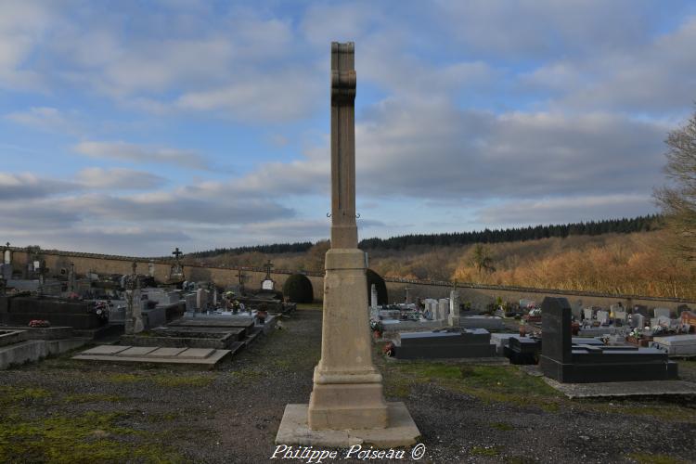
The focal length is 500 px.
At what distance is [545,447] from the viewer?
5.00 meters

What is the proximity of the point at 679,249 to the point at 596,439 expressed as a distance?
70.4 feet

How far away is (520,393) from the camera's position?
7910 mm

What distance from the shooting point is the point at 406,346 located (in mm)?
11133

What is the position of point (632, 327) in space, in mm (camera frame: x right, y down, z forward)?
(9651, 3227, 16969)

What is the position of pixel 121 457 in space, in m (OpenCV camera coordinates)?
(-2.00, 1.98, 4.40)

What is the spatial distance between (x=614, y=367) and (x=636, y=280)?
19069 mm

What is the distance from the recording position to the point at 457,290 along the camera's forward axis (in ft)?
86.1

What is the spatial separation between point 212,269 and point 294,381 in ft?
87.4

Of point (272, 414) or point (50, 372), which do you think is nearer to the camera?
point (272, 414)

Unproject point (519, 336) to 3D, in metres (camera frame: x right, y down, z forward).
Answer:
(4.26, 2.59, 12.43)

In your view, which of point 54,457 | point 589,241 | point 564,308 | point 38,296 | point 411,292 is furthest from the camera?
point 589,241

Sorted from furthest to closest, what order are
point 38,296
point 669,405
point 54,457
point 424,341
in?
1. point 38,296
2. point 424,341
3. point 669,405
4. point 54,457

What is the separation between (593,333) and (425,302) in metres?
7.96

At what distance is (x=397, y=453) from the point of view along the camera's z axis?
15.1ft

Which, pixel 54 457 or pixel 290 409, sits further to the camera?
pixel 290 409

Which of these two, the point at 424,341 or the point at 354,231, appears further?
the point at 424,341

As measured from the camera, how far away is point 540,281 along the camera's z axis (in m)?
28.9

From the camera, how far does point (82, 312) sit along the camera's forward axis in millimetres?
12742

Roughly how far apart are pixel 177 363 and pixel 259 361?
189 centimetres

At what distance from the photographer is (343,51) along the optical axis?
544 cm

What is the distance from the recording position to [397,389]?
7887mm

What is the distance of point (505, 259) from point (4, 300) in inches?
1594
